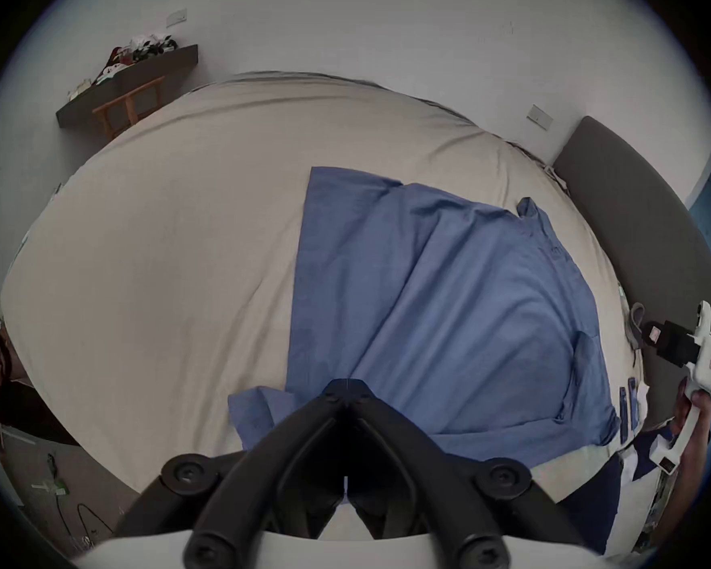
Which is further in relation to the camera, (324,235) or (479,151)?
(479,151)

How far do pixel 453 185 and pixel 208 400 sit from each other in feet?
1.745

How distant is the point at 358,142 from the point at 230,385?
0.493m

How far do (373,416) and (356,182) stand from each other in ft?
1.147

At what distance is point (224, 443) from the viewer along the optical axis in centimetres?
14.4

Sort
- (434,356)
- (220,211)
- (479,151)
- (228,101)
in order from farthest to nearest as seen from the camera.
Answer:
(479,151) > (228,101) > (220,211) > (434,356)

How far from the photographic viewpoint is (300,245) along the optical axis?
0.868ft

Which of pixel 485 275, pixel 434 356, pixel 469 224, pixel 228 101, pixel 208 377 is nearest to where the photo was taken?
pixel 208 377

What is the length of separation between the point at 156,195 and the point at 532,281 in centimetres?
65.9

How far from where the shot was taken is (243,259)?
0.239 meters

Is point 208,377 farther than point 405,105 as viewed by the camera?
No

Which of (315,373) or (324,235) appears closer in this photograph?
(315,373)

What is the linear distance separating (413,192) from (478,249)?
0.145 metres

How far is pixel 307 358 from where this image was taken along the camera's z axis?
202 mm

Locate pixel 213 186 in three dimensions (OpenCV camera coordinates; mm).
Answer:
(-219, -153, 290)

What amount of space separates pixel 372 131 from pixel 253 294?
0.501m

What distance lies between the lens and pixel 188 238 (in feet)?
0.774

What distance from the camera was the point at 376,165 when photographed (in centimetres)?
39.7

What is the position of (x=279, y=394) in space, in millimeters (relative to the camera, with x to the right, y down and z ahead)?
(-64, 94, 173)

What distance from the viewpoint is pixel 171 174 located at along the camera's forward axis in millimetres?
290

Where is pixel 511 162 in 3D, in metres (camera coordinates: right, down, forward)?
(0.639, -0.496, 0.707)

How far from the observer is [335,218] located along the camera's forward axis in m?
0.297

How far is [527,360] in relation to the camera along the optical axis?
0.806 feet
